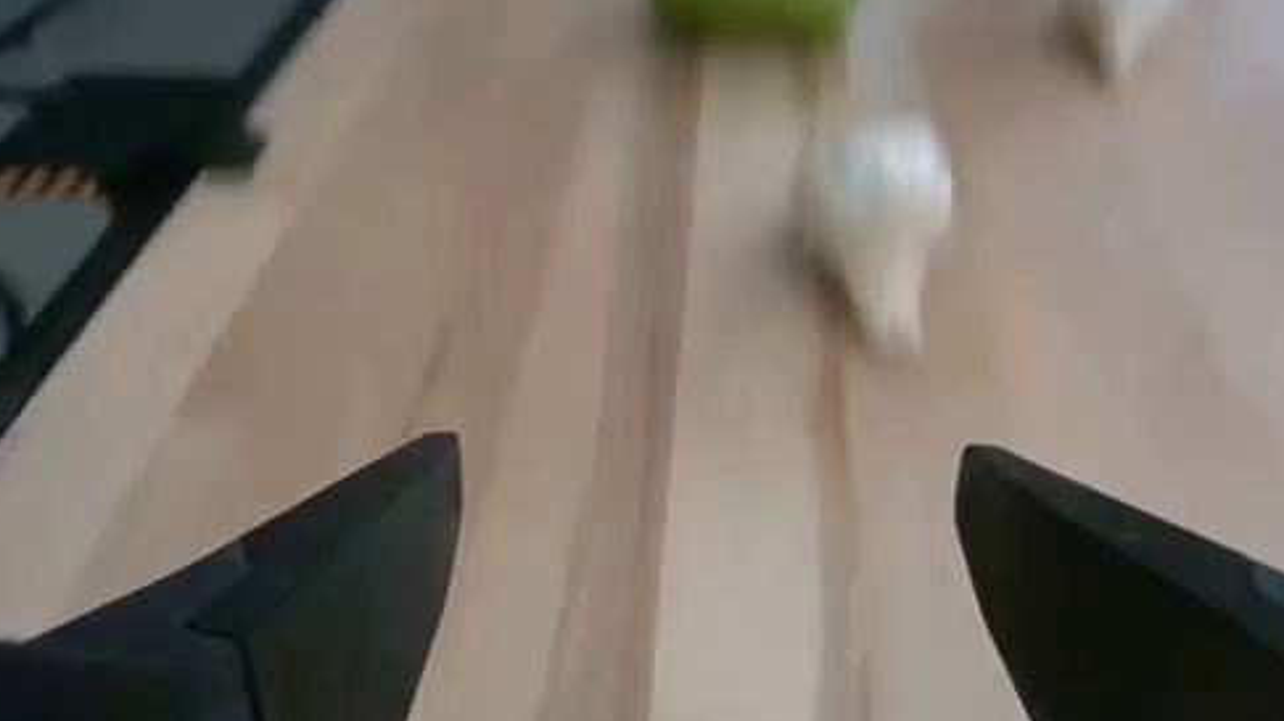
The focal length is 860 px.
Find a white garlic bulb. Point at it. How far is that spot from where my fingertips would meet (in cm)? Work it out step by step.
Where the fingertips would meet: pixel (721, 473), depth ≈ 10.9 cm
White garlic bulb: pixel (873, 194), depth ≈ 25.6 cm
Forward = object depth - fingertip depth = 25.6 - 10.9 = 14.7 cm
Right of the fingertips ≈ 6.0 cm
Down from the fingertips ≈ -5.8 cm
Total distance = sqrt(forward^2 + right^2 + down^2) = sqrt(14.7^2 + 6.0^2 + (-5.8)^2) = 16.9 cm
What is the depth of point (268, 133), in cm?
34.0
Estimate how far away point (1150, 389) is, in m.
0.24
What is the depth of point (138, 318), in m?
0.27
